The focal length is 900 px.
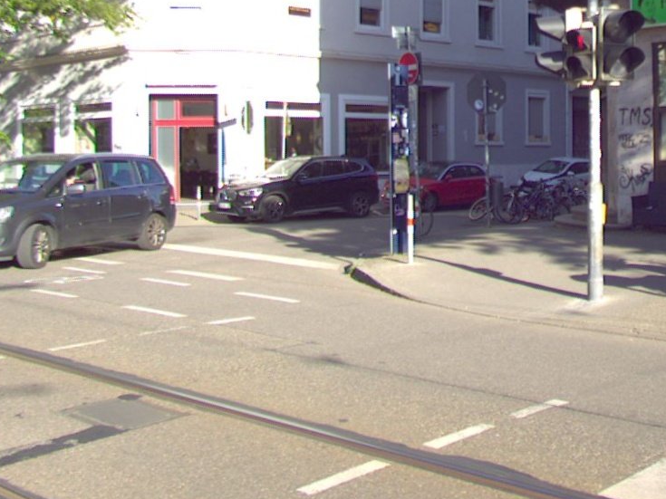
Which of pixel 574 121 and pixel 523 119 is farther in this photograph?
pixel 574 121

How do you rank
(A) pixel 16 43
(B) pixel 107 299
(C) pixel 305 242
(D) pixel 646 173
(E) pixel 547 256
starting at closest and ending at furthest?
(B) pixel 107 299
(E) pixel 547 256
(D) pixel 646 173
(C) pixel 305 242
(A) pixel 16 43

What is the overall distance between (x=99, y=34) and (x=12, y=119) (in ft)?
19.9

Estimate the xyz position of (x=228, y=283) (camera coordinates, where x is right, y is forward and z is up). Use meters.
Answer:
(-1.23, 11.81, -0.39)

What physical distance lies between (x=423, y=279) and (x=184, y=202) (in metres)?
6.94

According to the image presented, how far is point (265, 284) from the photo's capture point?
38.1ft

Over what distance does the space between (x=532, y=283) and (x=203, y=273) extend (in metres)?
4.88

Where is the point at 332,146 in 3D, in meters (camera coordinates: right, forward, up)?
(0.01, 28.66, 3.13)

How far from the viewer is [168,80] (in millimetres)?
26703

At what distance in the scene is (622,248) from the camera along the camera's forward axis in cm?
1251

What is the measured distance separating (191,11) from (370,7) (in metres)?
5.82

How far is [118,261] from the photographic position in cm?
1499

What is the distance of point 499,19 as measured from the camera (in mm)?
32458

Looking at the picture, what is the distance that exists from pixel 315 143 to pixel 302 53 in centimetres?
289

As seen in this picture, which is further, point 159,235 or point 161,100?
point 161,100

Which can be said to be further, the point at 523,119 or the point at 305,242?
the point at 523,119

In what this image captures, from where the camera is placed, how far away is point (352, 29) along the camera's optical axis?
28.8 metres

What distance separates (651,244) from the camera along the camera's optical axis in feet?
41.7

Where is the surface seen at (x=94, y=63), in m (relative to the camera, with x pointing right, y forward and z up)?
(-6.95, 28.45, 5.43)

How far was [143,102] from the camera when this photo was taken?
27049 mm

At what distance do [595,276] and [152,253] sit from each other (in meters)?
8.82

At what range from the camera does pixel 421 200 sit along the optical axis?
85.8 ft

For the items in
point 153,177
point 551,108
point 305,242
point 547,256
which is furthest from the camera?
point 551,108
